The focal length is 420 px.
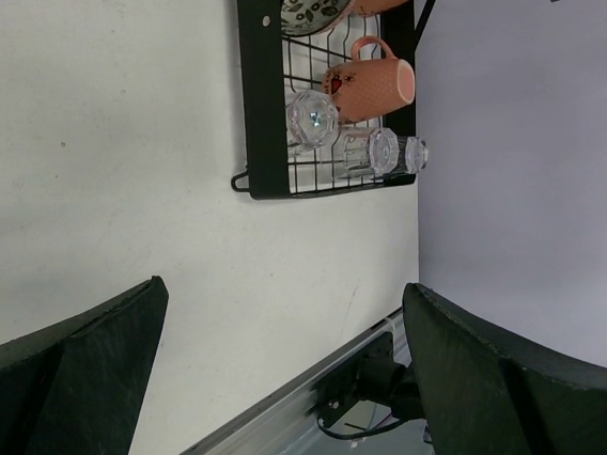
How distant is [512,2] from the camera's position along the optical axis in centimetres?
67.0

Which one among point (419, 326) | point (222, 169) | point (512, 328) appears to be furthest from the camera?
point (512, 328)

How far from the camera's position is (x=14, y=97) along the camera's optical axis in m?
0.27

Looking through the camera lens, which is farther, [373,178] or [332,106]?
[373,178]

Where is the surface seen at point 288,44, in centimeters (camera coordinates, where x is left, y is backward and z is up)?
(1.6, -44.6, 19.3)

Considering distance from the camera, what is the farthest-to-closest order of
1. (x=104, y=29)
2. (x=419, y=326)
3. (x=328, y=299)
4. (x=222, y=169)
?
1. (x=328, y=299)
2. (x=222, y=169)
3. (x=104, y=29)
4. (x=419, y=326)

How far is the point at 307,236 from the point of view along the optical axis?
512mm

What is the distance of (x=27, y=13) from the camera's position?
27.0 cm

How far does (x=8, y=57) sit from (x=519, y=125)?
69.3 cm

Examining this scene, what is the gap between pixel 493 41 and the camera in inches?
27.35

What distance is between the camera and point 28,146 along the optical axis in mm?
273

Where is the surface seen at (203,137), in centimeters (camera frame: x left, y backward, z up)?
(9.2, -38.5, 8.2)

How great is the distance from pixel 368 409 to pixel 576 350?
36.7 cm

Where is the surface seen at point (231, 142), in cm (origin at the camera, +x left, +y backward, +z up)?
(7.0, -41.0, 8.3)

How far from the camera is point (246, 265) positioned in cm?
43.3

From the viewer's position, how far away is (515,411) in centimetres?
7.1

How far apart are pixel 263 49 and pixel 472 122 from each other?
19.54 inches

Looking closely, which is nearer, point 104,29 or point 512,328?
point 104,29

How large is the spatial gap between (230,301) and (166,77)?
0.21 metres

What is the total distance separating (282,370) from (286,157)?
261 mm

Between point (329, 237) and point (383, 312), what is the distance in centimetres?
20.8

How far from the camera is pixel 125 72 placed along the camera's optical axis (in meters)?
0.32

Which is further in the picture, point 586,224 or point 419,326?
point 586,224
